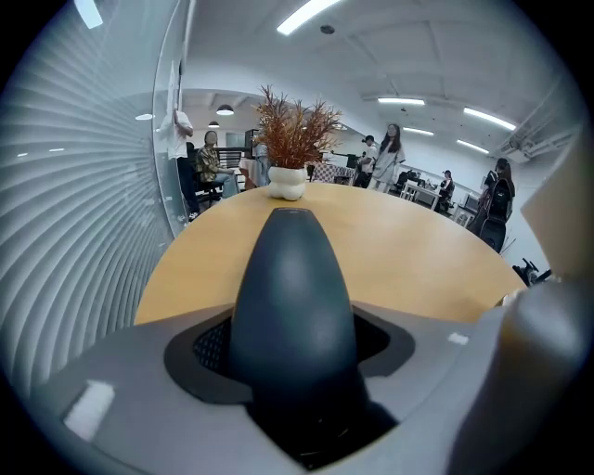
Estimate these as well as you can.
Is the gap between the camera and the point at (290, 324) smaller than 10 centimetres? Reply YES or NO. Answer: YES.
Is the gap between the camera and the point at (261, 322) smaller than 3.7 centimetres? Reply YES or NO. Answer: NO.
Is the gap between the camera and the point at (314, 300) smaller than 20 centimetres? Reply YES or NO. Answer: YES.
Is the gap between the camera and the point at (212, 316) smaller than 5 centimetres? Reply YES or NO. Answer: NO.
Is the gap between the camera and the point at (224, 150) smaller than 100 centimetres? Reply YES or NO. Answer: NO.
